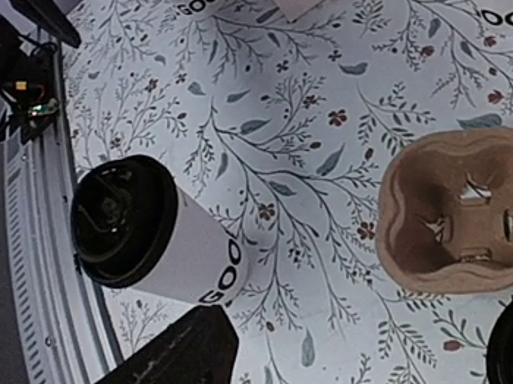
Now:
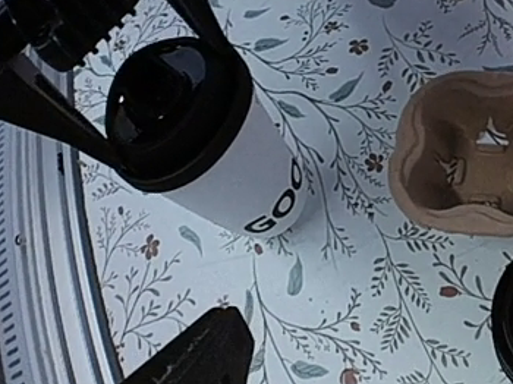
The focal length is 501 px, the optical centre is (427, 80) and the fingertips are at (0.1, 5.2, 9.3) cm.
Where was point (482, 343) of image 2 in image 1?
out of view
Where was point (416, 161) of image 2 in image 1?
[400, 229]
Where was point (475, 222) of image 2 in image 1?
[463, 281]
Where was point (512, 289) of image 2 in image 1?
[505, 340]
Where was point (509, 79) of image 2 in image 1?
[478, 136]
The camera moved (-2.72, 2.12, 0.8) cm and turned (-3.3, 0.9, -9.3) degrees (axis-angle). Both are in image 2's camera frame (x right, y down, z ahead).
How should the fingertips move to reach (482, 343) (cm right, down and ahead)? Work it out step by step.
Same point in image 1: out of view, so can't triangulate
Estimated depth ≈ 25.7 cm
Right of the camera ≈ 3.2 cm
Down from the camera ≈ 15.0 cm
Offset = (right, down, depth) − fingertips = (3.2, 15.0, 25.7) − (0.1, 5.2, 9.3) = (3.1, 9.8, 16.4) cm
Is that point where the fingertips would close? no
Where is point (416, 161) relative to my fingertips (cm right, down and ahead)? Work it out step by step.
Same point in image 1: (400, 229)
Lens distortion: small
With the camera's turn undone = (400, 229) rotated by (3.3, -0.9, 9.3) degrees = (371, 192)
Parallax in x = 371 − 416 = -45 px
Pixels from centre = 371 − 427 = -56 px
Depth = (focal length × move right − pixels from centre × move ahead) ÷ parallax = (501 × (-2.72) − (-56) × 0.8) ÷ (-45) = (-1362.72 − (-44.8)) ÷ (-45) = -1317.92 ÷ (-45) = 29.3 cm
Right of the camera = (x − centre x) × depth ÷ focal length = (416 − 427) × 29.3 ÷ 501 = -0.6 cm
Down from the camera = (y − centre y) × depth ÷ focal length = (161 − 80) × 29.3 ÷ 501 = 4.7 cm
Offset = (right, down, depth) − fingertips = (-0.6, 4.7, 29.3) − (0.1, 5.2, 9.3) = (-0.7, -0.5, 20.0) cm
Is that point where the fingertips would close? no
